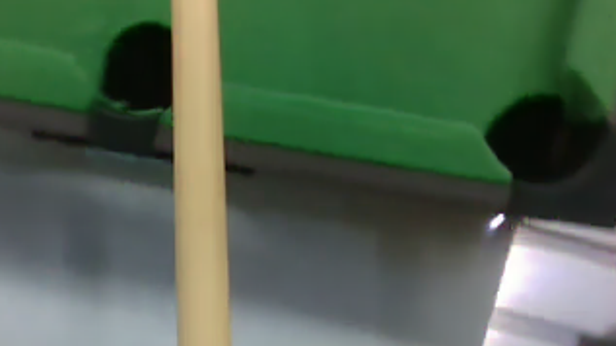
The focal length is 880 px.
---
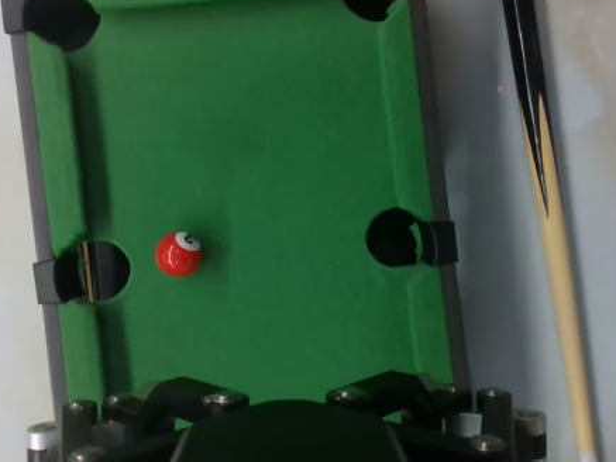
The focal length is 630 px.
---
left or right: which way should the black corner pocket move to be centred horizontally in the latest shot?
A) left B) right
B
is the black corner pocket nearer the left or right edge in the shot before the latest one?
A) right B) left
A
